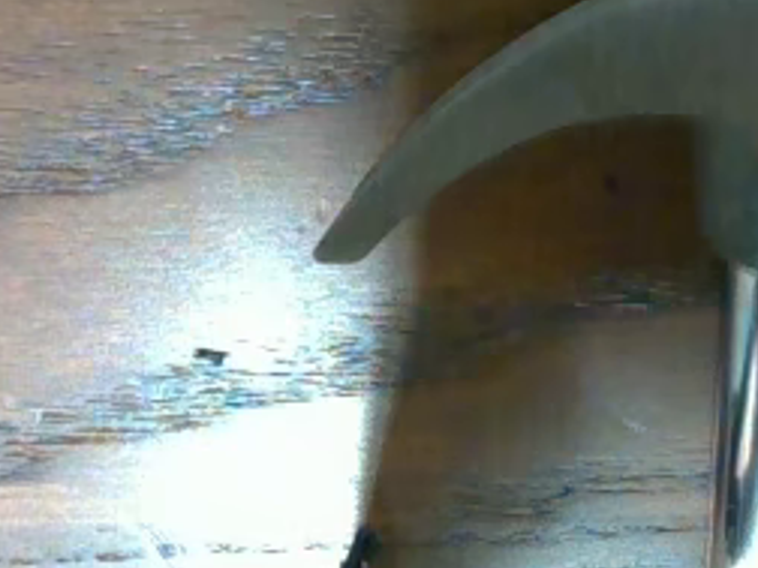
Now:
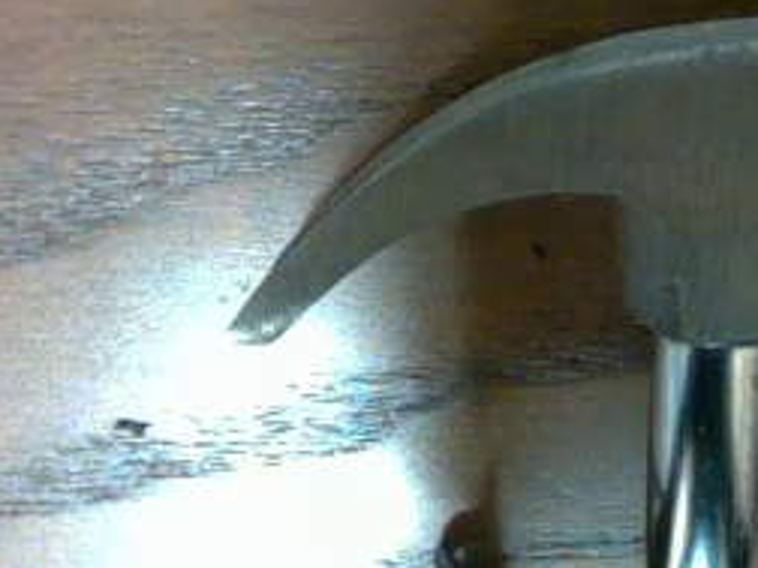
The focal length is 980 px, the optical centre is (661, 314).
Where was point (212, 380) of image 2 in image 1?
[288, 310]
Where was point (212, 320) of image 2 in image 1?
[290, 249]
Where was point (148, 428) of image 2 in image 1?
[226, 357]
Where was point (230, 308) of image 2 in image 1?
[308, 236]
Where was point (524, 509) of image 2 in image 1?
[592, 443]
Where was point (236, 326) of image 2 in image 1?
[319, 251]
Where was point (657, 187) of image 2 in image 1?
[738, 111]
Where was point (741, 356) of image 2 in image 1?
out of view
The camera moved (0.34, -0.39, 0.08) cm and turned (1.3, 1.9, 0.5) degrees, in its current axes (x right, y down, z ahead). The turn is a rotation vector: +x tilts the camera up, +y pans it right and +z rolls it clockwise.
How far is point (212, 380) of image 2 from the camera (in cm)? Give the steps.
In image 1: (288, 310)
Lens distortion: small
Without the rotation = (288, 310) rotated by (-1.3, -1.9, -0.5) degrees = (250, 336)
Parallax in y = 336 - 380 = -44 px
Pixels from centre = 336 - 314 = 22 px
Depth = (focal length * move down - pixels from centre * move ahead) / parallax = (980 * (-0.39) - 22 * 0.08) / (-44) = (-382.2 - 1.76) / (-44) = -383.96 / (-44) = 8.7 cm
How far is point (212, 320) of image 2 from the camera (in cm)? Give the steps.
In image 1: (290, 249)
Lens distortion: small
Without the rotation = (290, 249) rotated by (-1.3, -1.9, -0.5) degrees = (252, 274)
Parallax in y = 274 - 320 = -46 px
Pixels from centre = 274 - 314 = -40 px
Depth = (focal length * move down - pixels from centre * move ahead) / parallax = (980 * (-0.39) - (-40) * 0.08) / (-46) = (-382.2 - (-3.2)) / (-46) = -379 / (-46) = 8.2 cm
